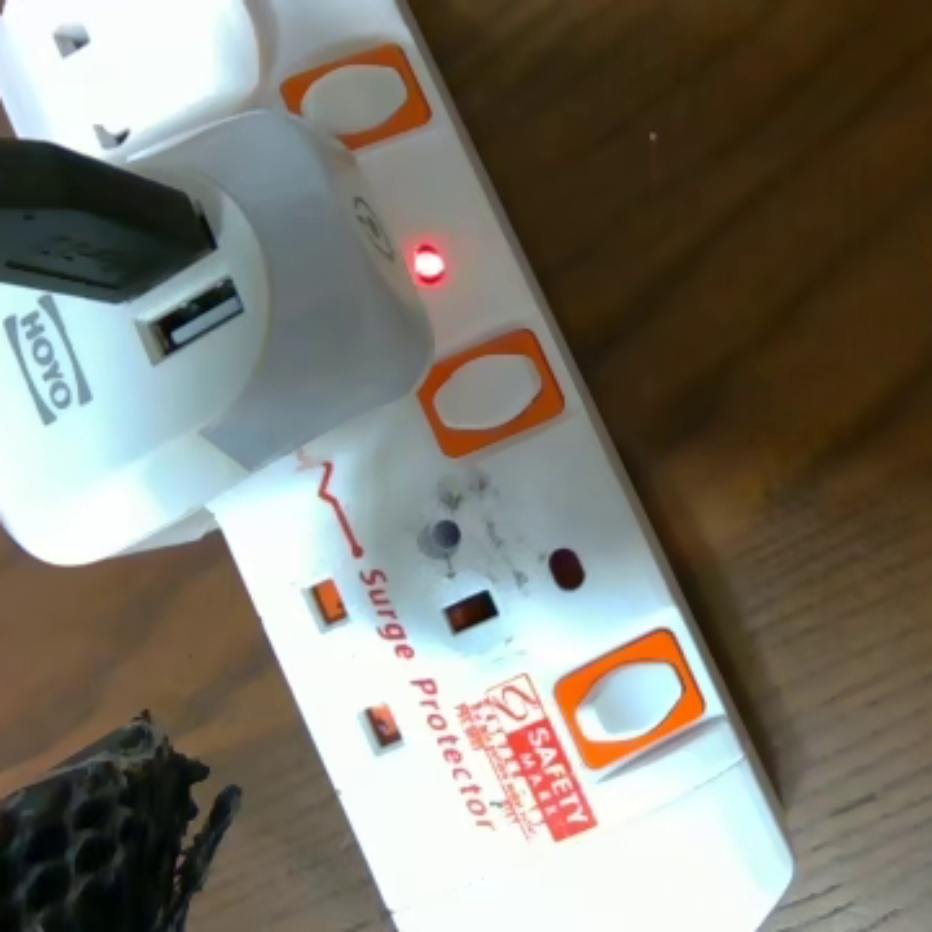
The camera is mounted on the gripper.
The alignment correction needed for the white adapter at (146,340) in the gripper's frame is 2 in left and 2 in up.
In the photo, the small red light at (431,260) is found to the left of the gripper.
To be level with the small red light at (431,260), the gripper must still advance 3 in.
